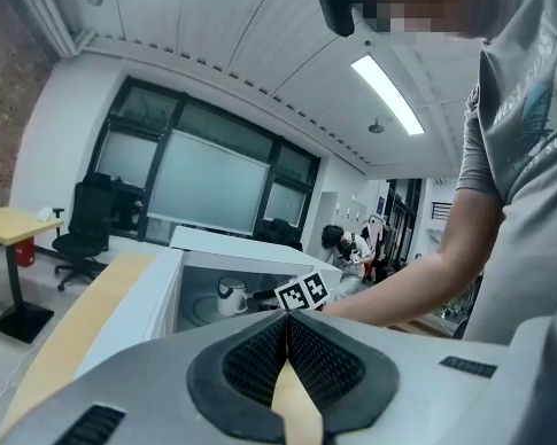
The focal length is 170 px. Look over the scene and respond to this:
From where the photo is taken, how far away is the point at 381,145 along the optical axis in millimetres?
2743

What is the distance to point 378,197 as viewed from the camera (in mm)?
4064

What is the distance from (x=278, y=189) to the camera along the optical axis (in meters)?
3.093

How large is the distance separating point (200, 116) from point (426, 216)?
6.896 metres

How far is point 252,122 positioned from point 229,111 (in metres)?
0.409

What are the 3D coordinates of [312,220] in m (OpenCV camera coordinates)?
(0.624, -0.032, 3.117)

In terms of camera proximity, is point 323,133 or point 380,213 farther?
point 380,213

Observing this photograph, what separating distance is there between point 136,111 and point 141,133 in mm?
391

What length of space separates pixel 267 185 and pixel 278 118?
1.106 m

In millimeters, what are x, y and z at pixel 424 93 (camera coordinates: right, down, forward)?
(1432, -1294, 1173)

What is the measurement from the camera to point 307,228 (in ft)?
10.526

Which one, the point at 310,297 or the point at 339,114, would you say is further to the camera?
the point at 339,114

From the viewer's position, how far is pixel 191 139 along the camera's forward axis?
2306 mm

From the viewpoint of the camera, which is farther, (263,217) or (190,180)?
(263,217)

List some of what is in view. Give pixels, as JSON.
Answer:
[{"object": "cup", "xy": [229, 297]}]

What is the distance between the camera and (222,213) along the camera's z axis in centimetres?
269.7

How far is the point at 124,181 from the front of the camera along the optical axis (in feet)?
6.319

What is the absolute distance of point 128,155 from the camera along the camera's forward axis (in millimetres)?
1897
